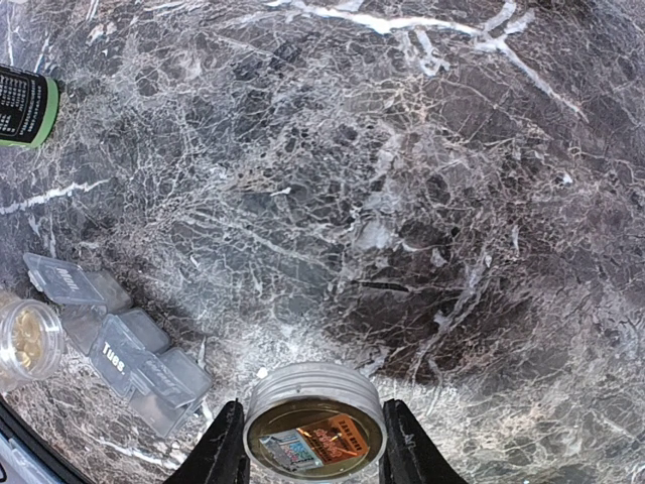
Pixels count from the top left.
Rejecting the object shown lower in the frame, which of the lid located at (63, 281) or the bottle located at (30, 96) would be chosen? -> the bottle
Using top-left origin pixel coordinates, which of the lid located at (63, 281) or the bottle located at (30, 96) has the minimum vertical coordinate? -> the bottle
